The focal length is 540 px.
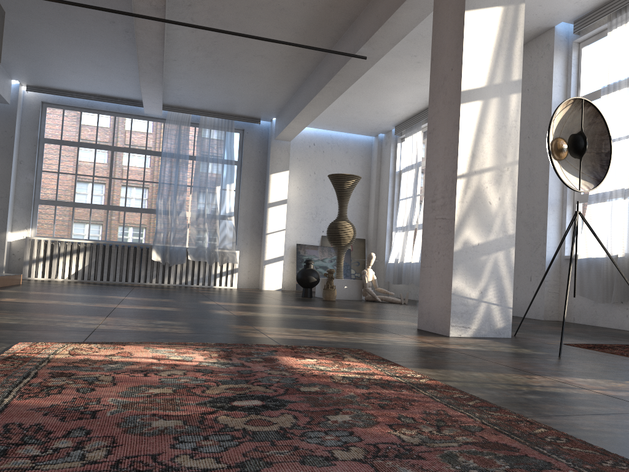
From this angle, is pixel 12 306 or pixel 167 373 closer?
pixel 167 373

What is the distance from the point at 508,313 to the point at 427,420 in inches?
122

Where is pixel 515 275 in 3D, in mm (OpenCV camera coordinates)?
(2548, 389, 7813)

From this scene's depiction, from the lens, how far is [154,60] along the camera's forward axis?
8.13 meters

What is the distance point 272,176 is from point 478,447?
11572 millimetres

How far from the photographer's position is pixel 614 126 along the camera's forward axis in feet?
21.6

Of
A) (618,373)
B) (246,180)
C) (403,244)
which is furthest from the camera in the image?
(246,180)

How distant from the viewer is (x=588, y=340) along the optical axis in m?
4.75

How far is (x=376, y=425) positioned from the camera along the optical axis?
160cm

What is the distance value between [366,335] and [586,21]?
548 centimetres

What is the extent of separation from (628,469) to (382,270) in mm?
11618

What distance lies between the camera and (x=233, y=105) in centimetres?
1176

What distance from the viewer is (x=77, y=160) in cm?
1167

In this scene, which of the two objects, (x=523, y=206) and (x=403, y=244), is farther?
(x=403, y=244)

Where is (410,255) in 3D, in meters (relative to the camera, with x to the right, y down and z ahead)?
(1.52, 0.16, 11.31)

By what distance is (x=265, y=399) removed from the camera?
6.06ft

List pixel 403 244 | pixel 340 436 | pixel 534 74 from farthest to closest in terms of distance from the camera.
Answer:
1. pixel 403 244
2. pixel 534 74
3. pixel 340 436

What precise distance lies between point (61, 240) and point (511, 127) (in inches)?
386

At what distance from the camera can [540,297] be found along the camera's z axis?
7272mm

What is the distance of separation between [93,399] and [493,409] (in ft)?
4.39

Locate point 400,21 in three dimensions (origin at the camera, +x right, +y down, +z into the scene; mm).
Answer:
(742, -2672, 6414)

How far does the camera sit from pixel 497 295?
4541 millimetres

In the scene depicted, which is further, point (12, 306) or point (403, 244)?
point (403, 244)
